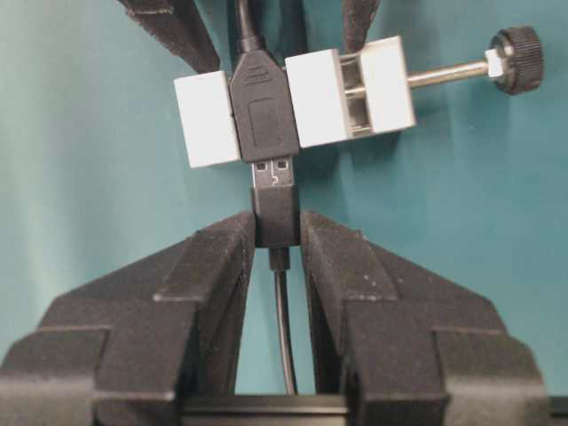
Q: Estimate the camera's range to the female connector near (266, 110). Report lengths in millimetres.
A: roughly 157 millimetres
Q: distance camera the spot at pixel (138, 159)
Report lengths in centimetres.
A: roughly 17.9 centimetres
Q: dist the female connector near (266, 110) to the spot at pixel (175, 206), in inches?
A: roughly 1.8 inches
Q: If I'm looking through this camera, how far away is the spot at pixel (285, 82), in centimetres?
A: roughly 16.3 centimetres
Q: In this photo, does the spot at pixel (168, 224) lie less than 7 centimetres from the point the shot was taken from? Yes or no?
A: no
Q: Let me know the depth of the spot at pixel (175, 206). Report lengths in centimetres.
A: roughly 18.1 centimetres
